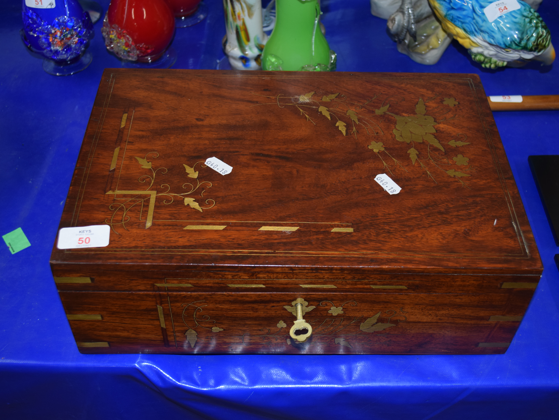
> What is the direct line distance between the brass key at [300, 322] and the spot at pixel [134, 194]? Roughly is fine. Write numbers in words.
seventeen centimetres
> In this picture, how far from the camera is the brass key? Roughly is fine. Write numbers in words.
sixty-two centimetres
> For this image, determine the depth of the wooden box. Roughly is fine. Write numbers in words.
sixty-one centimetres
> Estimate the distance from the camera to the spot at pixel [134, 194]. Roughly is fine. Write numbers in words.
sixty-two centimetres
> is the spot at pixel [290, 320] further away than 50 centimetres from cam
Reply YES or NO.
YES
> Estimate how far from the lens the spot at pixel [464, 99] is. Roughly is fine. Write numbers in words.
seventy-one centimetres
